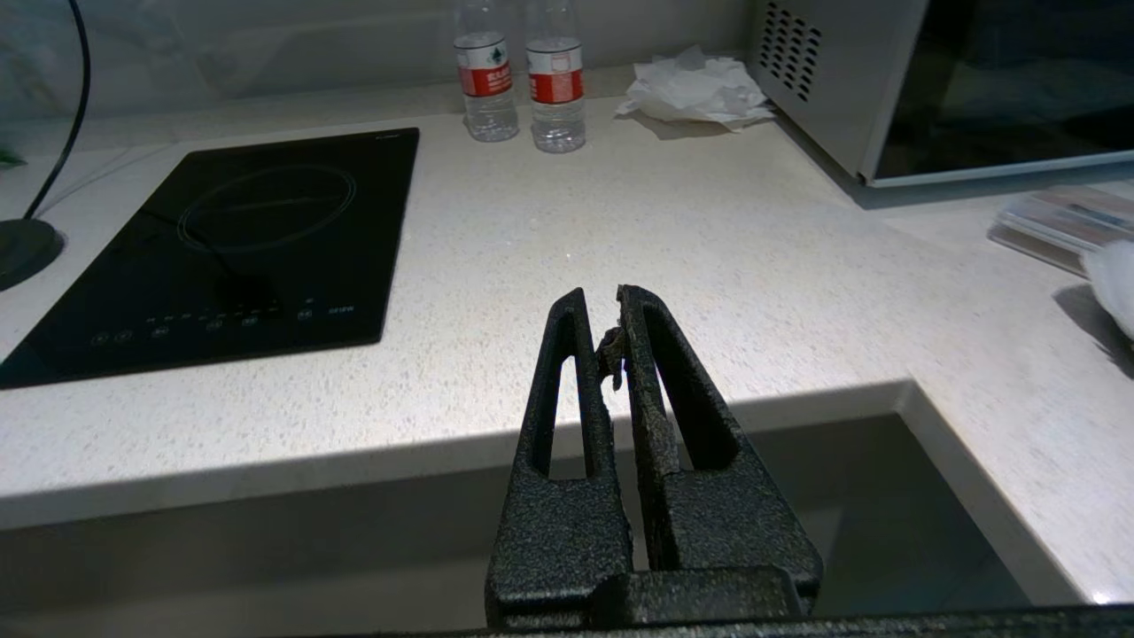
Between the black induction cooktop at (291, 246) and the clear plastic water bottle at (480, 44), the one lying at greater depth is the clear plastic water bottle.
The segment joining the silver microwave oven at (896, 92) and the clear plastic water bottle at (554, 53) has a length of fourteen inches.
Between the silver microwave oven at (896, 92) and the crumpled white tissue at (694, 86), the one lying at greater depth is the crumpled white tissue.
